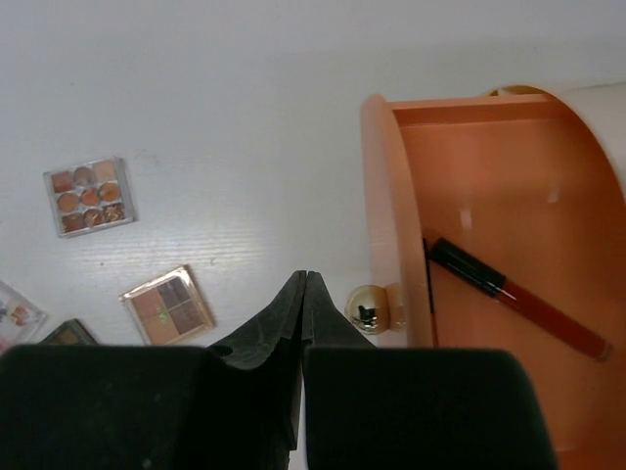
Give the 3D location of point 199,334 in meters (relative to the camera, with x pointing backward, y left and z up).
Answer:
(-0.371, 0.119, -0.099)

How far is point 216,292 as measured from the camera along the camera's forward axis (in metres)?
0.375

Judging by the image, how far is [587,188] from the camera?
0.637 ft

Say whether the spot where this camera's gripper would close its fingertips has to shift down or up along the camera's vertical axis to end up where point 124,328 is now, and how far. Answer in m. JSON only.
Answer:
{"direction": "down", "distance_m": 0.074}

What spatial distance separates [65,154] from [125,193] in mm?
72

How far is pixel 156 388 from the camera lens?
32 millimetres

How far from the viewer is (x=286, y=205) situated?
1.252 ft

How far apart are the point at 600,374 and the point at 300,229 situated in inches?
10.20

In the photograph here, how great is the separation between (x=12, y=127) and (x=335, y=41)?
0.331m

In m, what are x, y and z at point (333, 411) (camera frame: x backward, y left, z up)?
(-0.031, -0.001, -0.014)

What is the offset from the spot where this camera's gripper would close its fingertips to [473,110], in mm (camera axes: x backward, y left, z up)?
(-38, -80, 79)

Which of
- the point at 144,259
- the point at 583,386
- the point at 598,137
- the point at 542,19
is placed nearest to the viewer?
the point at 598,137

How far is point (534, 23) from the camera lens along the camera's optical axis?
0.401 meters

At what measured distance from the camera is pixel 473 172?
200 mm

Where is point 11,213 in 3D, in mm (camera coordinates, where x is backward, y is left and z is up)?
(-369, 302, 18)

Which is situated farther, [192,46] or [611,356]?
[192,46]

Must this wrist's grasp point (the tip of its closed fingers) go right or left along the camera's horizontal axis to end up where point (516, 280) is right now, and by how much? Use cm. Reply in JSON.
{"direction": "right", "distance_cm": 10.6}

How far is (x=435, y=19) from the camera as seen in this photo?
0.397 m

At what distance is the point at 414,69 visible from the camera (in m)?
0.393

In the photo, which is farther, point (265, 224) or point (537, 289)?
point (265, 224)

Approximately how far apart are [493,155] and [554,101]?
0.036m

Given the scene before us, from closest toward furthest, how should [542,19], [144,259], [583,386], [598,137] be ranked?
[598,137] → [583,386] → [144,259] → [542,19]

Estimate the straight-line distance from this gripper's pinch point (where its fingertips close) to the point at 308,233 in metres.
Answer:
0.233

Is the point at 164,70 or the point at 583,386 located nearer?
the point at 583,386

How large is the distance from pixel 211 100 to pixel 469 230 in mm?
293

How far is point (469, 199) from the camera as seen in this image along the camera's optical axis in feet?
0.653

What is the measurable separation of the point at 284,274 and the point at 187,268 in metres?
0.095
